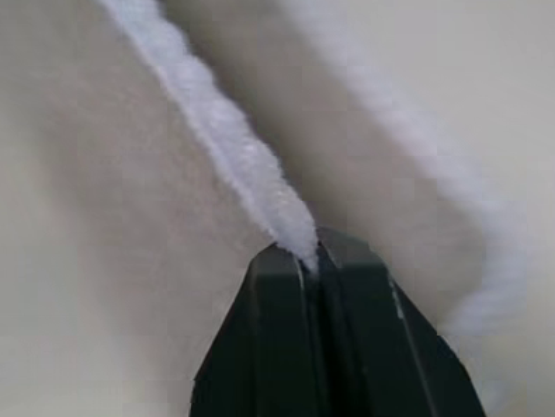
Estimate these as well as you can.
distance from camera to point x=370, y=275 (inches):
2.9
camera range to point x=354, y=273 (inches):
2.9
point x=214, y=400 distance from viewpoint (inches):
2.4
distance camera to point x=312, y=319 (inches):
2.9
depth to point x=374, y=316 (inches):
2.6
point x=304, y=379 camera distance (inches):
2.4
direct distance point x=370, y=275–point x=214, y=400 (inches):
1.0
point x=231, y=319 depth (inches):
2.8
